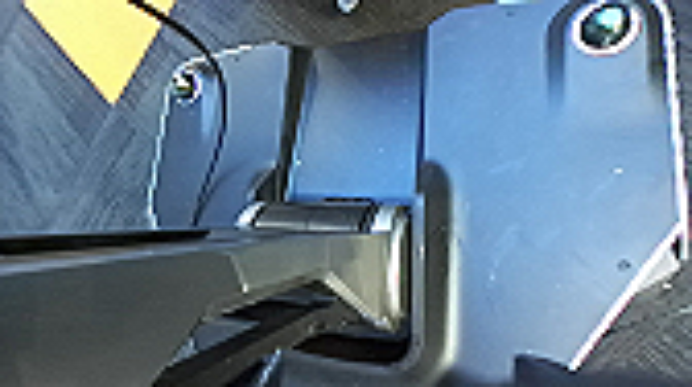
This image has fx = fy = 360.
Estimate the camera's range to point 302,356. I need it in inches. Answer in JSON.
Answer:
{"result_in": 15.9}
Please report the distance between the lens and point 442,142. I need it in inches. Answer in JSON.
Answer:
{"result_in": 16.1}
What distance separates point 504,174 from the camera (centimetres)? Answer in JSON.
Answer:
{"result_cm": 38.0}
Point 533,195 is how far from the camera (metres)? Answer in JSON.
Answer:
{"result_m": 0.366}
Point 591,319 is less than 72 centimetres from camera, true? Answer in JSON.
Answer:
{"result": true}
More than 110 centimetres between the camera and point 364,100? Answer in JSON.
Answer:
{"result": false}
